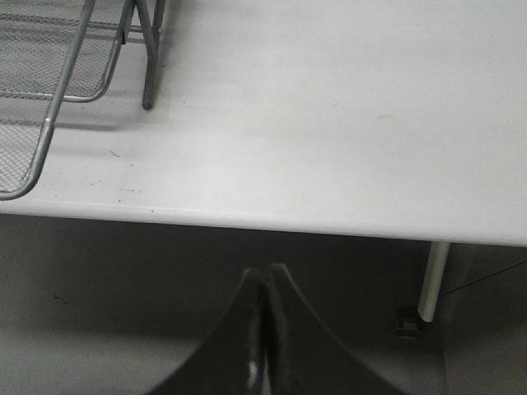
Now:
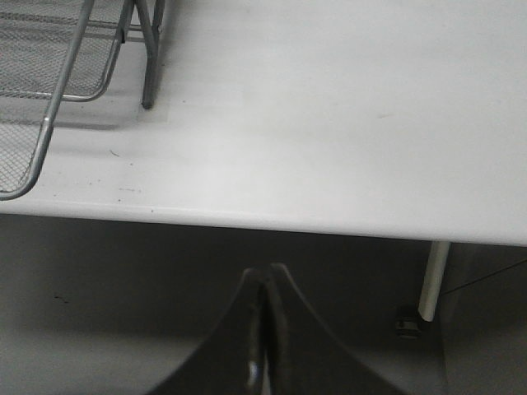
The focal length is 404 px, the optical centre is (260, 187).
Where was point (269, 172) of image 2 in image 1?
[269, 172]
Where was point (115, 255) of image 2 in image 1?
[115, 256]
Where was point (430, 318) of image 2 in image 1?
[429, 319]
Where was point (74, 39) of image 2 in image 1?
[75, 40]
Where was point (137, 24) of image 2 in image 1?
[138, 25]
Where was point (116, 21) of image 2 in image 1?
[116, 22]
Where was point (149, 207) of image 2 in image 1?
[149, 208]
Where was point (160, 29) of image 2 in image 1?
[161, 30]
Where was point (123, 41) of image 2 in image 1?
[123, 42]
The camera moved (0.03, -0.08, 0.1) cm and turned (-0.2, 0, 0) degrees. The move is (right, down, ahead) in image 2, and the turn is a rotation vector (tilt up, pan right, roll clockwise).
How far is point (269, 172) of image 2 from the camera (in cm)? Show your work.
In image 1: (269, 172)
Lens distortion: small
Without the rotation = (269, 172) rotated by (0.2, 0, 0) degrees = (269, 171)
Parallax in y = 171 - 172 = -1 px, too small to triangulate
Depth by eye ≈ 38.8 cm
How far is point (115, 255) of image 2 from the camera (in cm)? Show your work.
In image 1: (115, 256)
Lens distortion: small
Without the rotation = (115, 256) rotated by (0.2, 0, 0) degrees = (115, 255)
Parallax in x = 115 - 115 = 0 px, too small to triangulate
Depth by eye ≈ 107.3 cm
